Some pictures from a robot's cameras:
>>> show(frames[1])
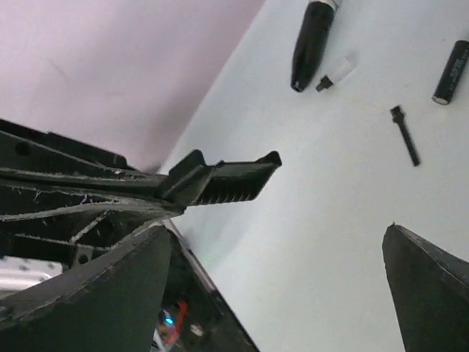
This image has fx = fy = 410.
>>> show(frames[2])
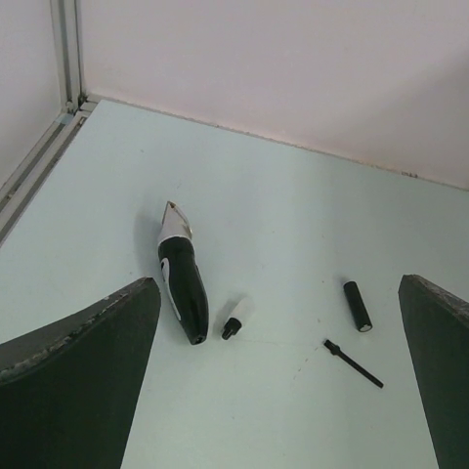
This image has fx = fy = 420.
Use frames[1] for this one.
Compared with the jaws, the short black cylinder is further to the right in the image.
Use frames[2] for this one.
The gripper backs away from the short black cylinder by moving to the left.
